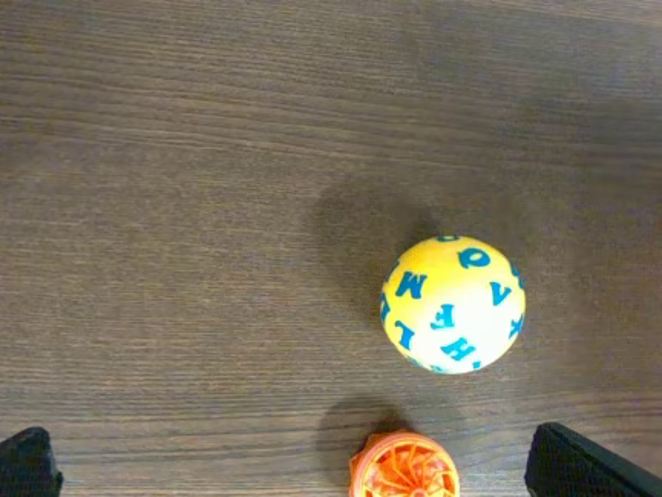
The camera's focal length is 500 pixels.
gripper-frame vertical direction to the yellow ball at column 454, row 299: down
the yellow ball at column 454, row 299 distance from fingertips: 13.6 centimeters
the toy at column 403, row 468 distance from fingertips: 16.2 centimeters
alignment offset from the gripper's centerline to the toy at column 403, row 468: right by 5.1 centimeters, down by 11.5 centimeters
